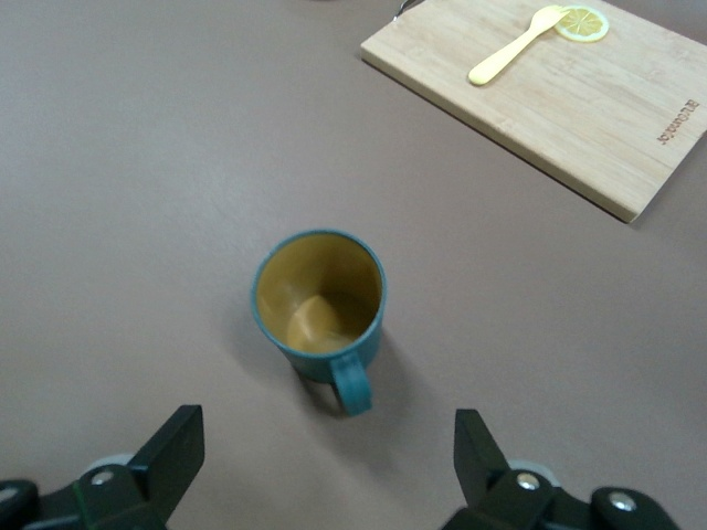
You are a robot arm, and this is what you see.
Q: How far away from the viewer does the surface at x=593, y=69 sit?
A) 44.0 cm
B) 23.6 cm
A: A
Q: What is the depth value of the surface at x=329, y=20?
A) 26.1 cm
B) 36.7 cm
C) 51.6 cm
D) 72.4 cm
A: C
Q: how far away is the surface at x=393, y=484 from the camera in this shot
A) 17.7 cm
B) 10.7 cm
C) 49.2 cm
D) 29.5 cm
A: D
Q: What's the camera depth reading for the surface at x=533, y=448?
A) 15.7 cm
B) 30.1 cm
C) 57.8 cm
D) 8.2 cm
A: B
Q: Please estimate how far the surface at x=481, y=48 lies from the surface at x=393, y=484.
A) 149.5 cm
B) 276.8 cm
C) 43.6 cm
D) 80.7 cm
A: C
